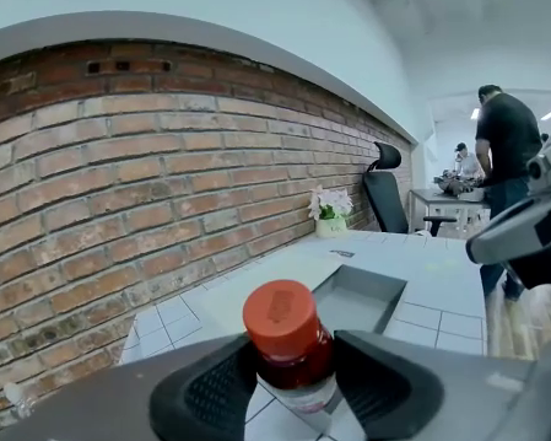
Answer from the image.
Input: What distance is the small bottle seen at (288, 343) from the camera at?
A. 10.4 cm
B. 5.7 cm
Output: B
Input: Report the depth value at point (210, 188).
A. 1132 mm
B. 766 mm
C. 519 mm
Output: C
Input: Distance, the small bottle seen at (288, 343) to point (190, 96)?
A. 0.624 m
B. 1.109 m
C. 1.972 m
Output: A
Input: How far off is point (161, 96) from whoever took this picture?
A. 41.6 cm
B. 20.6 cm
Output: A
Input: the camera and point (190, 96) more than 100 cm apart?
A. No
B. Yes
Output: A
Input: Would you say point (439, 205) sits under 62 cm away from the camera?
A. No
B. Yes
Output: A
